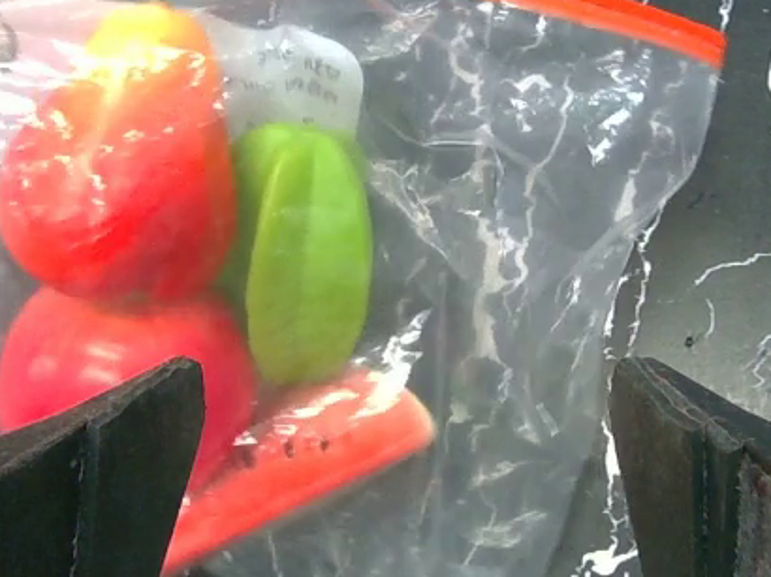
Operator: So in this frame, is the watermelon slice off to the left or the right of the gripper?
Robot: left
Operator: If we drive the gripper forward 3 cm, do the fingertips stop short of the point where they'd be even with the watermelon slice? (Y/N)
Robot: Y
